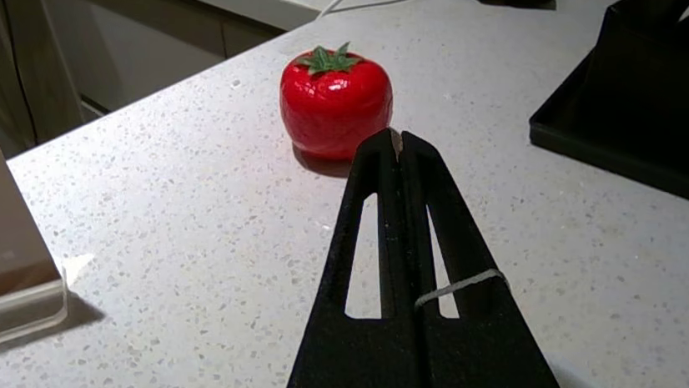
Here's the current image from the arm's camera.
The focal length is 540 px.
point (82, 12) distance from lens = 99 cm
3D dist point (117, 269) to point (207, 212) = 6 cm
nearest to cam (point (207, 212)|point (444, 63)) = Point (207, 212)
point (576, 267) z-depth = 30 cm
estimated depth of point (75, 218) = 34 cm
